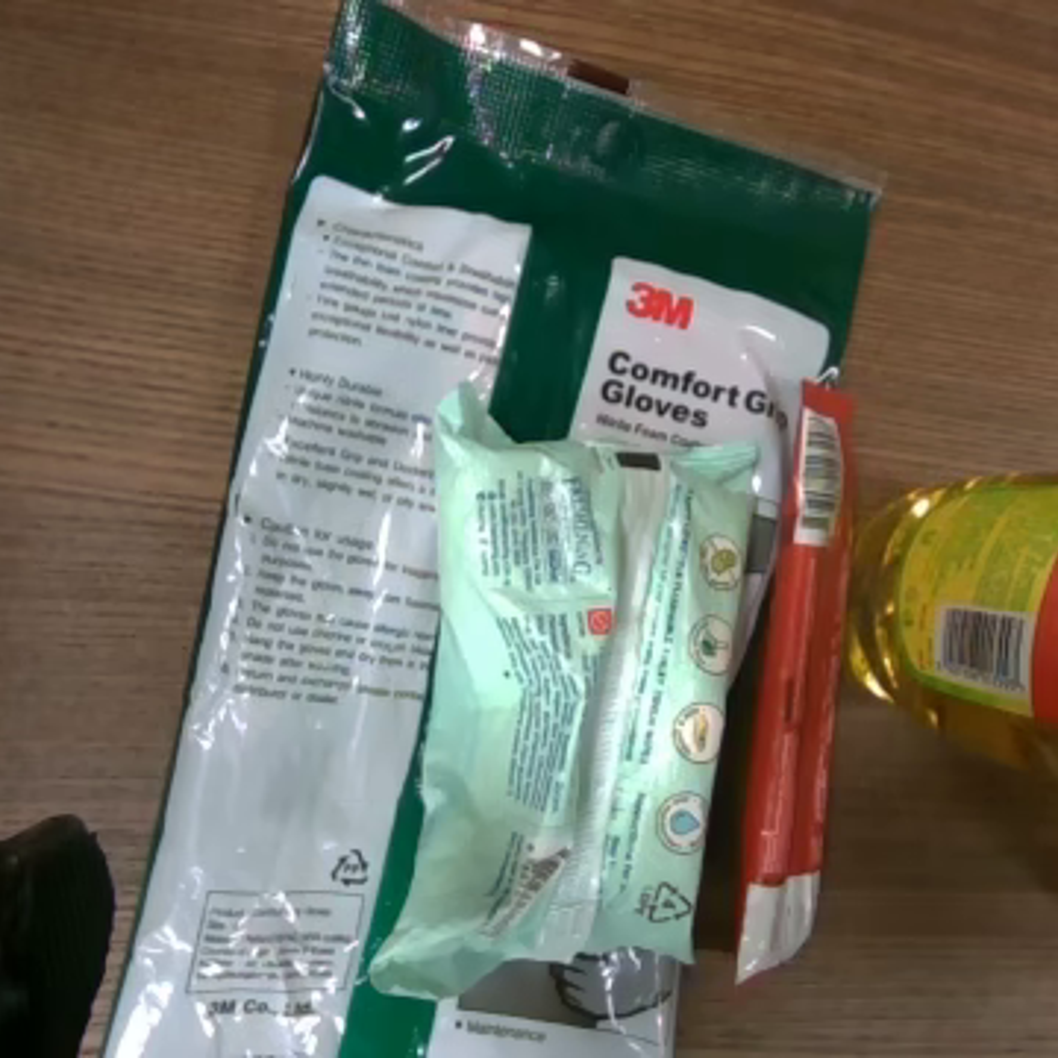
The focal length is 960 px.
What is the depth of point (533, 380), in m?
0.22
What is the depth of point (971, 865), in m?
0.27
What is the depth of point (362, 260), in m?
0.21
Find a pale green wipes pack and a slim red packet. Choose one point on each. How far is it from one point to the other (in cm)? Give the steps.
Pale green wipes pack: at (580, 706), depth ≈ 19.1 cm
Slim red packet: at (786, 706), depth ≈ 23.1 cm
Difference across the image ≈ 4.9 cm
Depth difference = 23.1 - 19.1 = 4.0 cm
Distance = √(difference across the image² + depth difference²) = √(4.9² + 4.0²) = 6.3 cm
